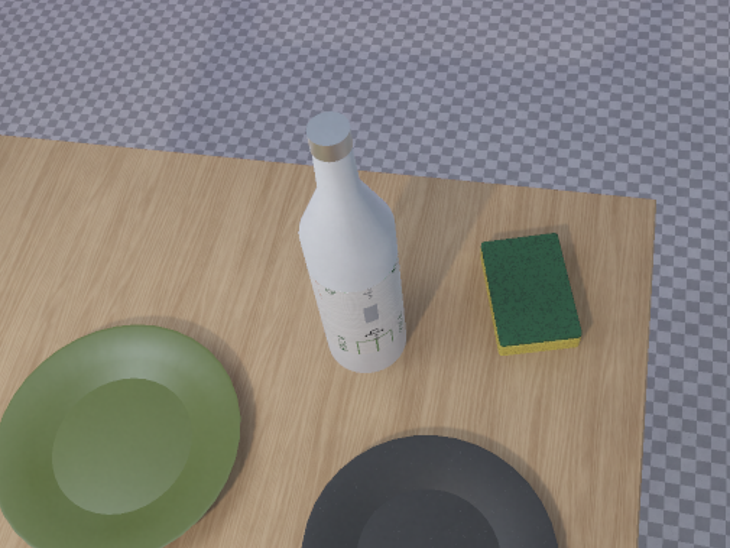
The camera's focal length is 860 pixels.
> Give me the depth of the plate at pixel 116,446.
About 79.2 cm.
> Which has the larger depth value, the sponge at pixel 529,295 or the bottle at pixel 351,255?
The sponge.
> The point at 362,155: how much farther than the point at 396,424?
About 126.0 cm.
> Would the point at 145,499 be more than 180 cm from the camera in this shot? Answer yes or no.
No.
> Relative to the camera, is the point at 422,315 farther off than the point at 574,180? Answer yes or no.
No.
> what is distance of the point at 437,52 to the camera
About 219.7 cm.
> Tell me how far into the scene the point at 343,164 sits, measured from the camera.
About 59.3 cm.
